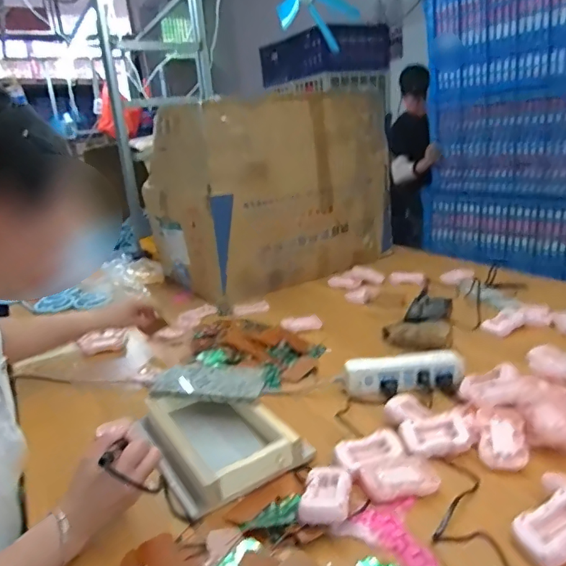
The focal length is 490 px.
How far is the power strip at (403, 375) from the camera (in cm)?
77.2
